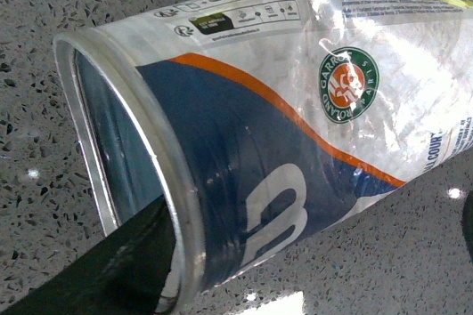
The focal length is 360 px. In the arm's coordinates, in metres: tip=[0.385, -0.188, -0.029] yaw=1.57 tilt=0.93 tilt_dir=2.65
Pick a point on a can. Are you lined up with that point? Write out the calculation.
Can: at (240, 103)
Going straight down, the gripper lands at: (300, 207)
Offset right in the picture: about -0.026 m
Offset up in the picture: about 0.025 m
Picture right, in the arm's axes = (cos(yaw), sin(yaw)) = (cos(1.57), sin(1.57)) = (0.001, 1.000)
Picture up, in the arm's axes = (-sin(yaw), cos(yaw)) = (-1.000, 0.001)
Move = offset right * picture right + offset up * picture up = -0.026 * (0.001, 1.000) + 0.025 * (-1.000, 0.001) = (-0.025, -0.026) m
Target = tip + move = (0.385, -0.188) + (-0.025, -0.026) = (0.360, -0.214) m
Length of the move = sqrt((-0.025)^2 + (-0.026)^2) = 0.036 m
Lined up (within 0.02 m)? 0.036 >= 0.02, so no
